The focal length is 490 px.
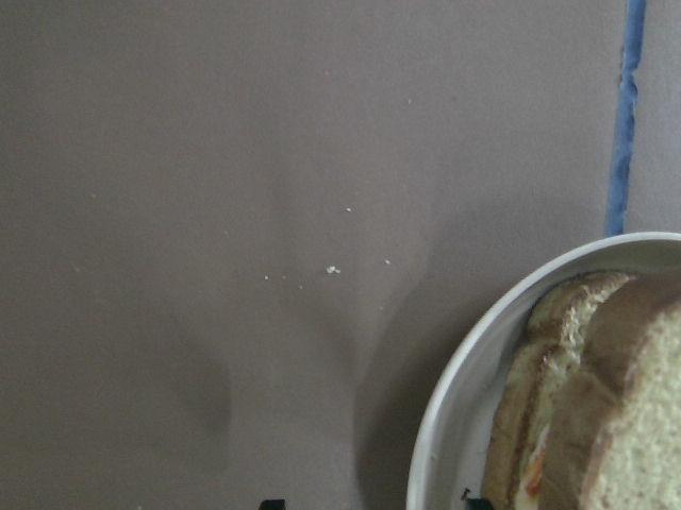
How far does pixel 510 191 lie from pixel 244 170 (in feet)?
0.351

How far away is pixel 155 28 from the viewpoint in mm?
173

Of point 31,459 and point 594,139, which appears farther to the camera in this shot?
point 594,139

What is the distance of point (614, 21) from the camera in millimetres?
213

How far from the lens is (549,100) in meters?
0.206

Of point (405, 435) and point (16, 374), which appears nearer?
point (16, 374)

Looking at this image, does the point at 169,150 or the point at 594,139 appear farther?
the point at 594,139

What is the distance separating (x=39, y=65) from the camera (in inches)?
6.49

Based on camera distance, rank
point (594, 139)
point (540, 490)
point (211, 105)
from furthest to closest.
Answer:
point (594, 139)
point (211, 105)
point (540, 490)

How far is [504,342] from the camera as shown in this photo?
197mm

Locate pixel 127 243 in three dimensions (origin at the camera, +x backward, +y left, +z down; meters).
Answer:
(-0.172, 0.074, -0.005)

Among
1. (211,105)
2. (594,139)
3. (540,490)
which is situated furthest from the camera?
(594,139)

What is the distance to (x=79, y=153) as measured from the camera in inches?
6.62

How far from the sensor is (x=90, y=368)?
0.559 feet

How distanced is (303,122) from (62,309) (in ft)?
0.351

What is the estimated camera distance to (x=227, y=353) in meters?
0.180

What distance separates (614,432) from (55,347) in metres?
0.176

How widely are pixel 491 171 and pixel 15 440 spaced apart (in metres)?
0.199

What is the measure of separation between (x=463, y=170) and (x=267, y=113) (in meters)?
0.080

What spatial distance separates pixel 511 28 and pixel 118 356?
0.648 feet

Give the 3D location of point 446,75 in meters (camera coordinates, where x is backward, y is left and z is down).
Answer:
(-0.196, -0.042, -0.072)

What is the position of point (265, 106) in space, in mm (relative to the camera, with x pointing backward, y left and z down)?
(-181, 28, -55)

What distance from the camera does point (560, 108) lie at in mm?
207
